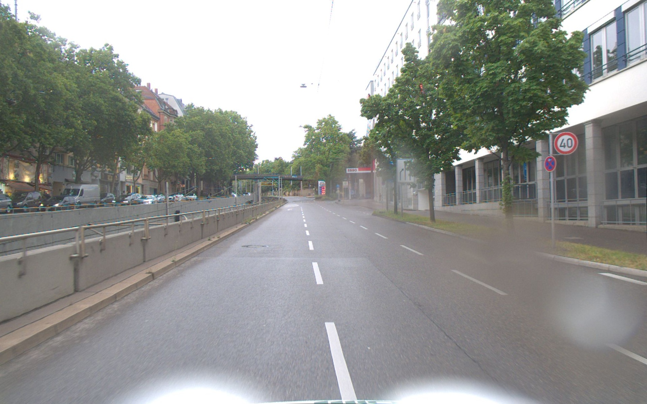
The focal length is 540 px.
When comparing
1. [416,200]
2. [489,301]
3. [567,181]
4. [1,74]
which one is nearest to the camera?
[489,301]

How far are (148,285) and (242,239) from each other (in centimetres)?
1010

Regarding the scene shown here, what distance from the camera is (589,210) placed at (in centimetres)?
2385

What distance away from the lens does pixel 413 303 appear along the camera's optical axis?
318 inches

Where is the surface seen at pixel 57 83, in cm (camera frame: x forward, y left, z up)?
(4909, 2448, 994)

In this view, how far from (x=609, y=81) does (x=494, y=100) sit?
290 inches

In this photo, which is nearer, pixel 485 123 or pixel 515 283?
pixel 515 283

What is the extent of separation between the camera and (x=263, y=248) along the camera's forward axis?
53.1ft

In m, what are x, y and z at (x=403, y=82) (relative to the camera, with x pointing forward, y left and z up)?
(29.23, -3.99, 5.97)

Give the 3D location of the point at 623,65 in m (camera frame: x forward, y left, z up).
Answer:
(21.14, -11.47, 4.93)

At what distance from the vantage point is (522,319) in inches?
275

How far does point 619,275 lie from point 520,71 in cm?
995

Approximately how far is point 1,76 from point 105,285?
3794cm

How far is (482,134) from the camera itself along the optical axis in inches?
777

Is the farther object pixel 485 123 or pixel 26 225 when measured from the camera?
pixel 26 225

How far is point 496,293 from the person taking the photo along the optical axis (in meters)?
9.00

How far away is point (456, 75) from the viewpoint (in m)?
18.4

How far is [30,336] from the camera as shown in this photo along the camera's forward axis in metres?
5.51

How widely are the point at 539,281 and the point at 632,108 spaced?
47.4ft

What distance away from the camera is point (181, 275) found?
10.6m

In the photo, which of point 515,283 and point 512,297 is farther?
point 515,283

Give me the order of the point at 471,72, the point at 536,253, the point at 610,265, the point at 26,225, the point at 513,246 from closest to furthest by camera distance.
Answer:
the point at 610,265
the point at 536,253
the point at 513,246
the point at 471,72
the point at 26,225

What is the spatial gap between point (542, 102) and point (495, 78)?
1593mm
